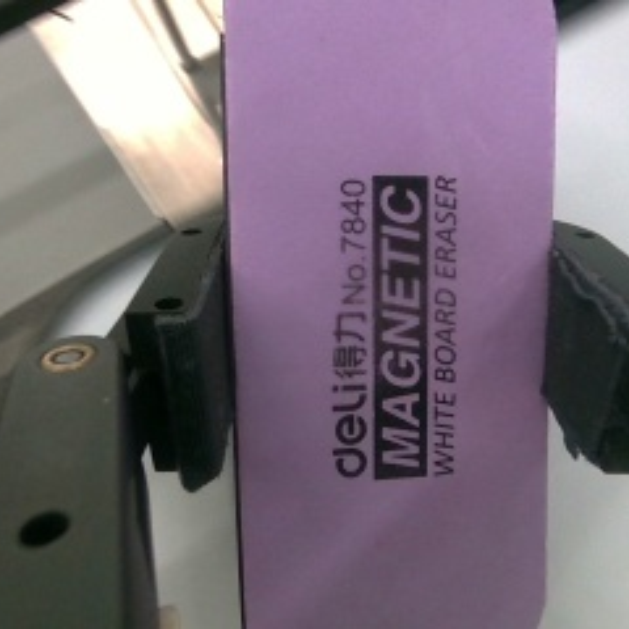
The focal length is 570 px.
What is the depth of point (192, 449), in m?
0.082
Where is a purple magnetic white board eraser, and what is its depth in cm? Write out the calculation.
Location: (389, 93)
Opposite edges: (234, 314), (543, 314)
Apparent size = 543 - 234 = 309 px
Actual size ≈ 5.3 cm
Depth = focal length * actual size / apparent size = 570 * 5.3 / 309 = 9.8 cm
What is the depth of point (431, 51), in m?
0.093
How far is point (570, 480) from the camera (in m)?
0.307
